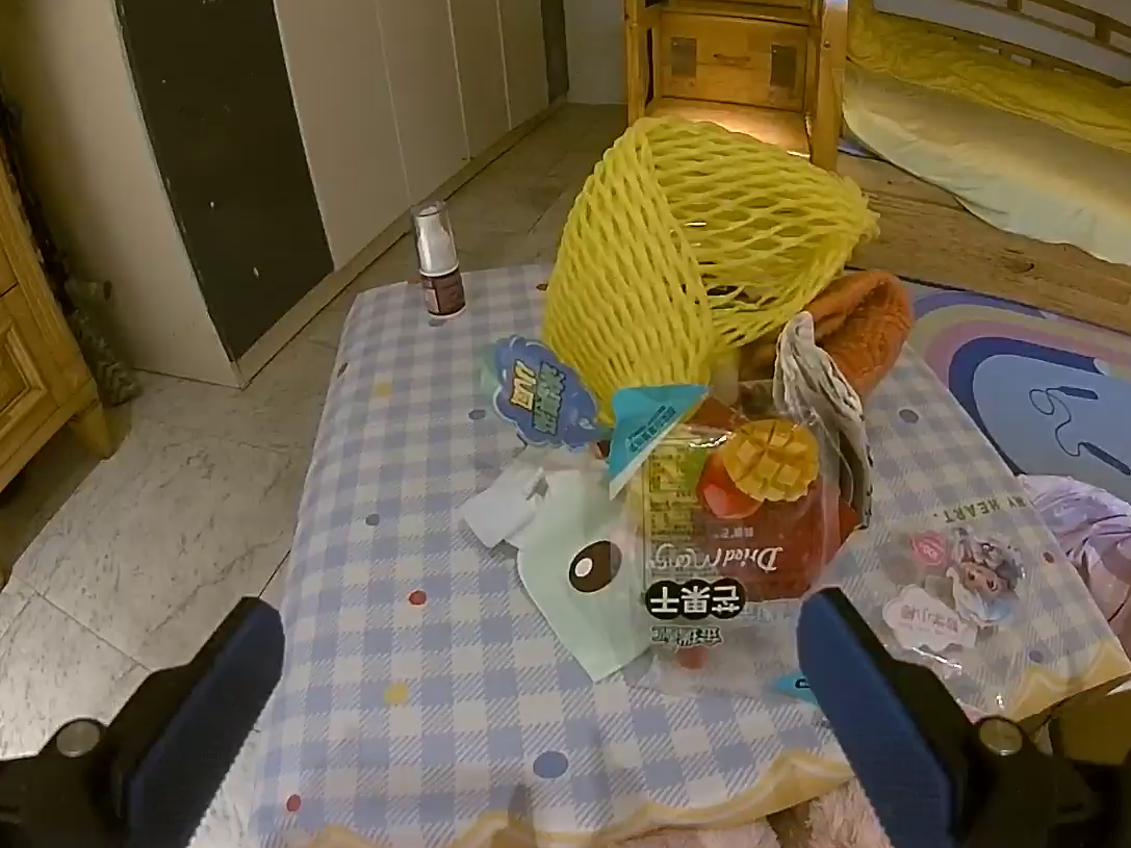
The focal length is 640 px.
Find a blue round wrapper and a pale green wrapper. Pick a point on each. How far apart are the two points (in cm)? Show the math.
Blue round wrapper: pixel (541, 392), depth ≈ 29.6 cm
Pale green wrapper: pixel (592, 567), depth ≈ 30.8 cm
Offset in the image plane ≈ 8.8 cm
Depth offset = 30.8 − 29.6 = 1.2 cm
Straight-line distance = √(offset in the image plane² + depth offset²) = √(8.8² + 1.2²) = 8.9 cm
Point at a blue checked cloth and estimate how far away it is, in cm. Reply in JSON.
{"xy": [426, 663], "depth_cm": 29.3}
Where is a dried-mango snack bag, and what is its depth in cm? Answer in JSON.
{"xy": [727, 540], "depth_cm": 26.3}
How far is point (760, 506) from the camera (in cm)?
26.1
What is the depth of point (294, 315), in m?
1.327
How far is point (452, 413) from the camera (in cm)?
43.4
